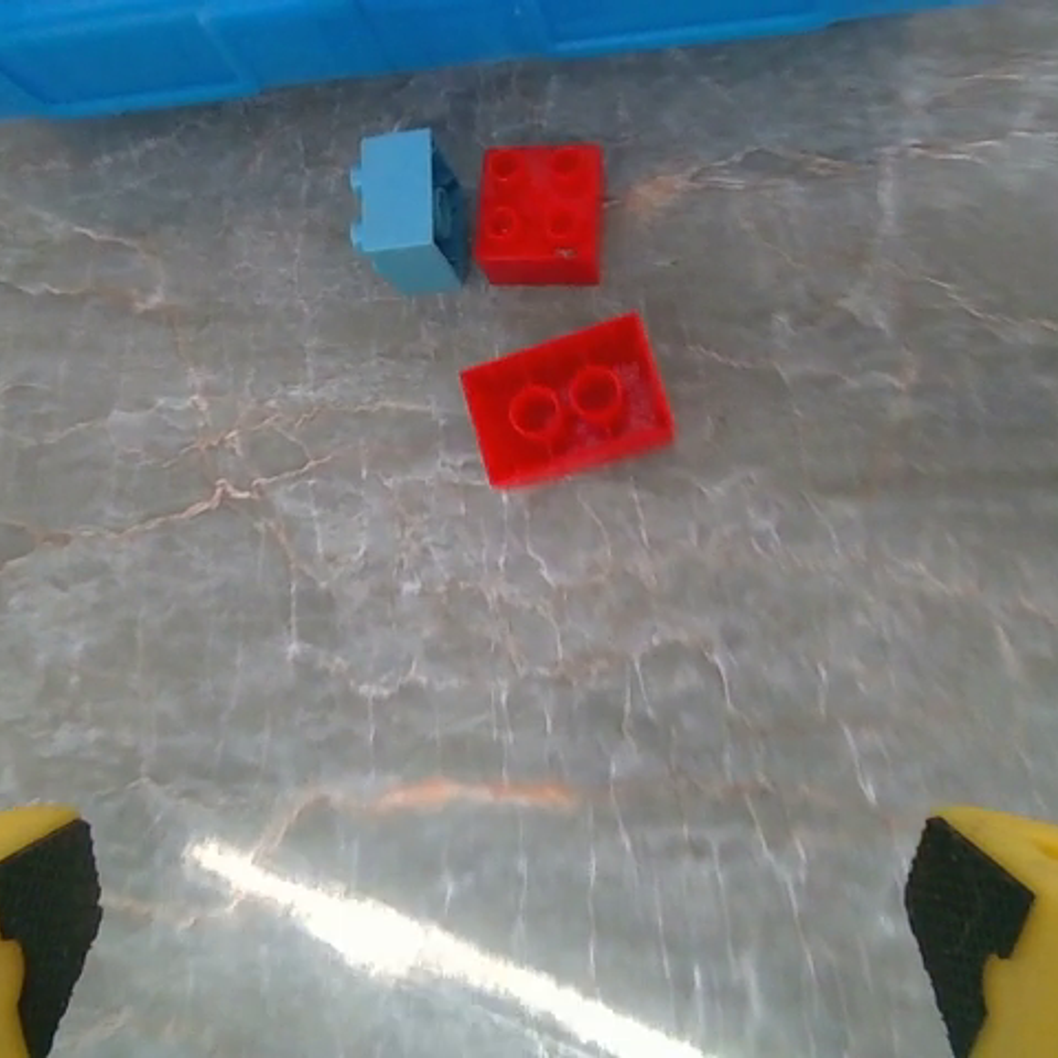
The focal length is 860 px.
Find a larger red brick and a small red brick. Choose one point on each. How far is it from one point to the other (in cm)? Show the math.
Larger red brick: at (567, 397), depth ≈ 22.0 cm
Small red brick: at (541, 214), depth ≈ 22.6 cm
Difference across the image ≈ 5.0 cm
Depth difference = 22.6 − 22.0 = 0.6 cm
Straight-line distance = √(difference across the image² + depth difference²) = √(5.0² + 0.6²) = 5.0 cm
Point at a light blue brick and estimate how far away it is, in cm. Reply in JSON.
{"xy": [408, 210], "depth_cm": 22.2}
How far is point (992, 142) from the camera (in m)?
0.223
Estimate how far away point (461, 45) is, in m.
0.221
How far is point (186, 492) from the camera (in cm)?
26.3
